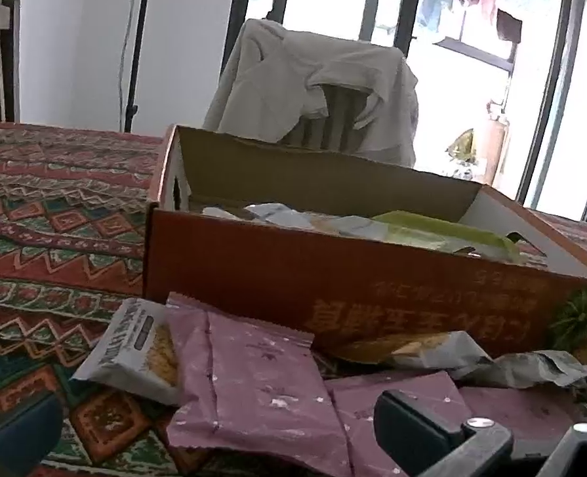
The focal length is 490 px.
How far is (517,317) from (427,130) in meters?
3.806

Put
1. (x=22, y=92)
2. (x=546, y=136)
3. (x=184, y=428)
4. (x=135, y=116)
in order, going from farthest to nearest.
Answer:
(x=546, y=136)
(x=135, y=116)
(x=22, y=92)
(x=184, y=428)

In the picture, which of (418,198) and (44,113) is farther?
(44,113)

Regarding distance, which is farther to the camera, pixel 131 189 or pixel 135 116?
pixel 135 116

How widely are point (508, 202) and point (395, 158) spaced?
842mm

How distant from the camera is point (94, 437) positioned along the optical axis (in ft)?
0.567

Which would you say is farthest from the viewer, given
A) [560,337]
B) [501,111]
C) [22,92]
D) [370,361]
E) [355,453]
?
[501,111]

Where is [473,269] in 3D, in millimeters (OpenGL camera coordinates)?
(102, -16, -263)

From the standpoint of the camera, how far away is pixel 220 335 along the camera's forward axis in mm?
202

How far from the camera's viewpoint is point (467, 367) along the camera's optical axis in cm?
23.3

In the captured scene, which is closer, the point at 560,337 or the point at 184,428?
the point at 184,428

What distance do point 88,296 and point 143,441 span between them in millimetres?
117

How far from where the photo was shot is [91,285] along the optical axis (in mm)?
279

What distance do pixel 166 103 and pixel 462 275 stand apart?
1790 mm

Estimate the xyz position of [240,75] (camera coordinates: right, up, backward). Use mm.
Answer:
(-127, 419, -1211)

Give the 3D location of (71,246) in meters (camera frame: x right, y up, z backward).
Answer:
(-0.155, -0.004, -0.319)

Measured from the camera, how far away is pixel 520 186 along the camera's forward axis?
248.9cm

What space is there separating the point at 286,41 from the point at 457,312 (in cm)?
108.2

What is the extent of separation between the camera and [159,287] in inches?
9.36

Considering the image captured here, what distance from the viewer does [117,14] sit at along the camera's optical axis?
169.8cm

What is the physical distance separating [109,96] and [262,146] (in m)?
1.601

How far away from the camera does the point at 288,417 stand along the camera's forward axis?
168 mm

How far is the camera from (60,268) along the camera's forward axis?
28.8 centimetres
